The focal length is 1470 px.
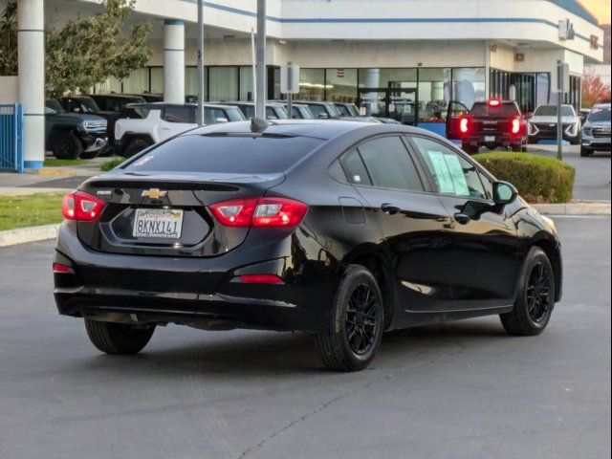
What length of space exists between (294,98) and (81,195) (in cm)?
5819

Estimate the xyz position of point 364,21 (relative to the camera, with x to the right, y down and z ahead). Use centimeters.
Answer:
(260, -921, 6531)

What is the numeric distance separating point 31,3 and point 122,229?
28.0 m

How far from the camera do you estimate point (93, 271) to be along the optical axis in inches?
338

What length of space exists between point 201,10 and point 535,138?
82.0ft

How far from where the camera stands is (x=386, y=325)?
9102 mm

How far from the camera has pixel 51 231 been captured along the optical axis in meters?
18.9

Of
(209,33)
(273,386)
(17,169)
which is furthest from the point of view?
(209,33)

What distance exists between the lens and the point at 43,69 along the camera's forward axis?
35.8 metres

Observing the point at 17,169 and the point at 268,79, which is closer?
the point at 17,169

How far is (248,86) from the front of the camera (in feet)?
219

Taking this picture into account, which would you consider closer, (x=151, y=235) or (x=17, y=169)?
(x=151, y=235)

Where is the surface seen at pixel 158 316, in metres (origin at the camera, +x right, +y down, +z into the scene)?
(-0.84, 0.50, 8.42)

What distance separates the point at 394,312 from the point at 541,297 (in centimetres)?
184

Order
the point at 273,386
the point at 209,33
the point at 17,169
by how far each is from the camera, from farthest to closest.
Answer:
the point at 209,33
the point at 17,169
the point at 273,386

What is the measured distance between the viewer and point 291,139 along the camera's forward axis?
30.1 ft

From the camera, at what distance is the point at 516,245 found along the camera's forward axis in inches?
397

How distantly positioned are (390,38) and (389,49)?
6.81 feet

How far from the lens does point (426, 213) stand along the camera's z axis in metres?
9.37

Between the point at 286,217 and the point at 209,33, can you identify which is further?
the point at 209,33

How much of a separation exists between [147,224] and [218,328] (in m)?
0.73

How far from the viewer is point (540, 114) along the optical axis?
64.4m

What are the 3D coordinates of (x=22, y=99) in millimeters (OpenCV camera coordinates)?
(-6850, -3131, 35625)
